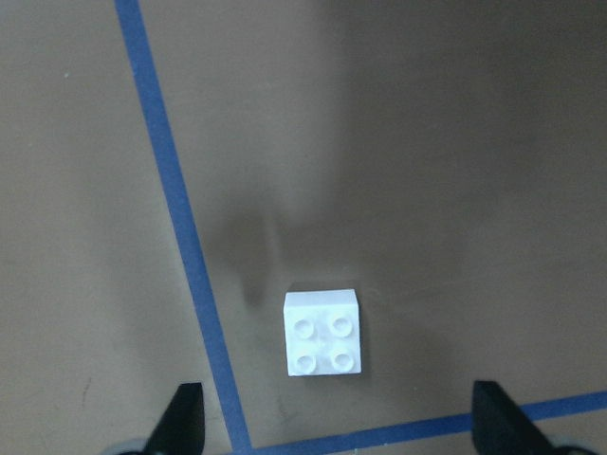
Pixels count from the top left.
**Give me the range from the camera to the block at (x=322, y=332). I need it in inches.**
7.4

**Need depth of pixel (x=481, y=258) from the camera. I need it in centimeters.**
19.8

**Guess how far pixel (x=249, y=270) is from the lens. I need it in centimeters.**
20.3

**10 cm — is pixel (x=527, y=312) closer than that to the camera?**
No.

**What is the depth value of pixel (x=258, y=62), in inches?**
7.2

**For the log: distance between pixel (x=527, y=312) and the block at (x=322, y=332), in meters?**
0.097

